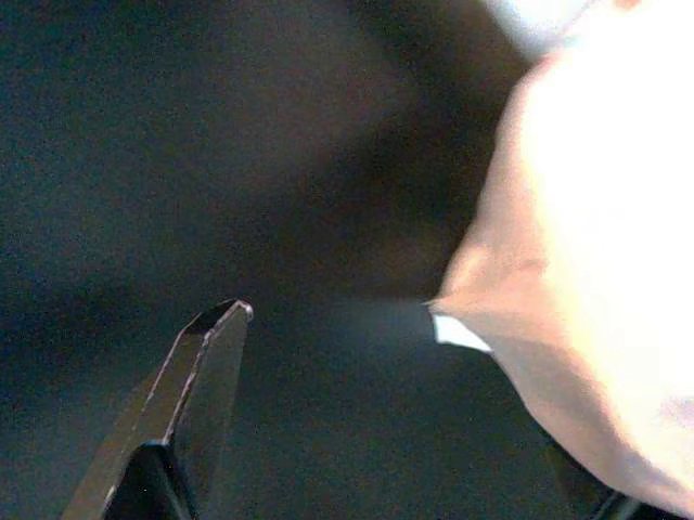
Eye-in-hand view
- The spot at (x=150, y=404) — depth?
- 7.1 cm
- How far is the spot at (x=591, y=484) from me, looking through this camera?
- 7.2 cm
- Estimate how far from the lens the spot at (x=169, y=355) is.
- 8.1 cm
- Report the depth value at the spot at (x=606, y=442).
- 7.8 cm
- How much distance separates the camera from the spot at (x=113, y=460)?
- 6.3 cm
